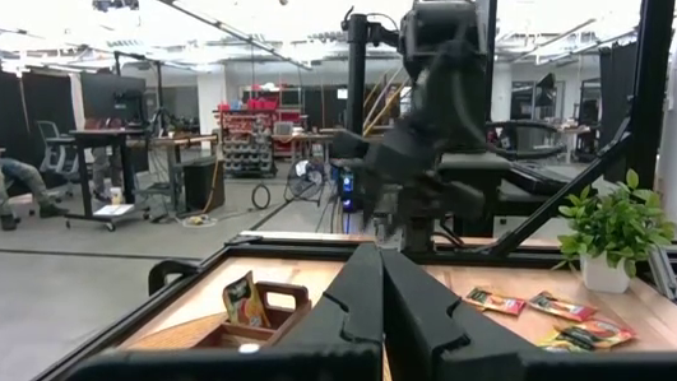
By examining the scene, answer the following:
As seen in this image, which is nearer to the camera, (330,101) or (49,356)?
(49,356)

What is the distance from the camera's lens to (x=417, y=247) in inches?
28.87

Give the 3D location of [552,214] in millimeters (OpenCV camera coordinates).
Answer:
(362, 41, 688)

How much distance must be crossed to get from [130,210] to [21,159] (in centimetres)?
116.6

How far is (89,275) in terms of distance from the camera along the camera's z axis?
259.1cm

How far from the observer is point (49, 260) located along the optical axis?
283.9cm

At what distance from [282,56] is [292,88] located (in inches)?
14.41

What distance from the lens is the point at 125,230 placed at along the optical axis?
135.82 inches

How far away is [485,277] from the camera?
2.162ft

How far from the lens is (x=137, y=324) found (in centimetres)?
52.7

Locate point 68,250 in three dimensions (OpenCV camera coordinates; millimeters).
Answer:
(-1968, 437, 3020)

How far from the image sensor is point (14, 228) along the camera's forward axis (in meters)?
3.572

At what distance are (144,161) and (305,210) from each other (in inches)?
68.45

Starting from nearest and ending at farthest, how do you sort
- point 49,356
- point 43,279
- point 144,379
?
point 144,379 → point 49,356 → point 43,279

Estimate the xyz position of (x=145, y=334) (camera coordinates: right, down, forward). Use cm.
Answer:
(-23.8, 17.8, 51.1)

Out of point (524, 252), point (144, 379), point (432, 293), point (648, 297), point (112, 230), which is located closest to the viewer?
point (144, 379)

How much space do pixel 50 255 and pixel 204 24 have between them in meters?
2.877

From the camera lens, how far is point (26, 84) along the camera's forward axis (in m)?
3.851

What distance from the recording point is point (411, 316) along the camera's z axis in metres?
0.072

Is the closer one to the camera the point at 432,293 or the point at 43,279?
the point at 432,293

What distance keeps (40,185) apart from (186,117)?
1626 mm

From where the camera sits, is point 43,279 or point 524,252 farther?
point 43,279

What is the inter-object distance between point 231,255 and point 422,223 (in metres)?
0.356
